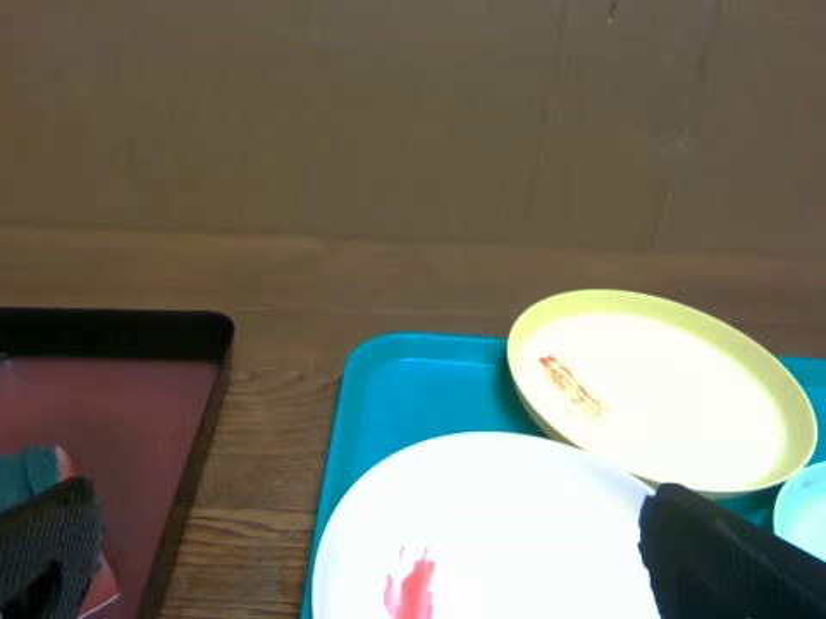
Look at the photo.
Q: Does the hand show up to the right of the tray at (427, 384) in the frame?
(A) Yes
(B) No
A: B
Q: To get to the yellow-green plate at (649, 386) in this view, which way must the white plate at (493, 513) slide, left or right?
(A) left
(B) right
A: B
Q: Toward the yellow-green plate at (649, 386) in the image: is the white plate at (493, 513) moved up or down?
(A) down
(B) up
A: B
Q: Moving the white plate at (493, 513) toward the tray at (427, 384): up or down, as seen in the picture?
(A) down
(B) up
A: B
